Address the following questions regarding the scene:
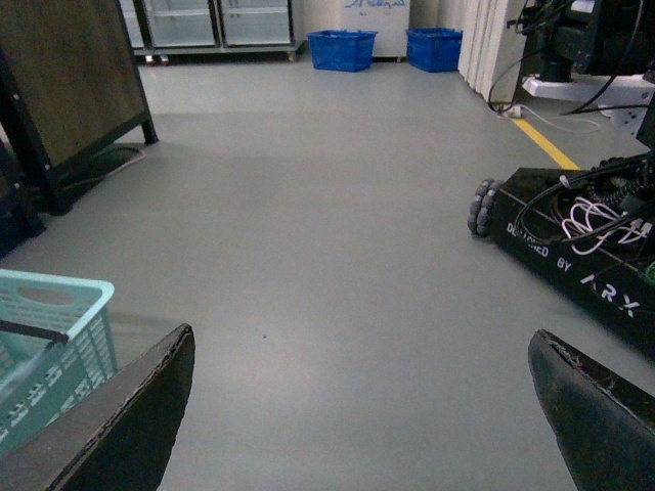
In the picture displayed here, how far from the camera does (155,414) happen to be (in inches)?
3.13

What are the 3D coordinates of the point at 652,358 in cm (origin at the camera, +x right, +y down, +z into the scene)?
(56.2, 18.8, 69.9)

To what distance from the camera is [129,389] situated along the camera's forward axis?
0.074 meters

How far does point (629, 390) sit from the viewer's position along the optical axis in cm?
7.5

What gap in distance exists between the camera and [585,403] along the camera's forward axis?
7.9 centimetres

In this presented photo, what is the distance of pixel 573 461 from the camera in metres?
0.086

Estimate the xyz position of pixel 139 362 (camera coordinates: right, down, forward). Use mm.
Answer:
(-38, 23, 81)

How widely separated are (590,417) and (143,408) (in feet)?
0.281

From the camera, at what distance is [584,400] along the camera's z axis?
0.080 meters

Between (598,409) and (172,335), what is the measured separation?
0.289ft

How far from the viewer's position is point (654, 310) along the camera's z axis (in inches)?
26.53

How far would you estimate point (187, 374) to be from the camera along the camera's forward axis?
0.095m

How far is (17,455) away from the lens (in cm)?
6.1

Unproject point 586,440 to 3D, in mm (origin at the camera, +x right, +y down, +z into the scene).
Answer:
(51, 38, 80)
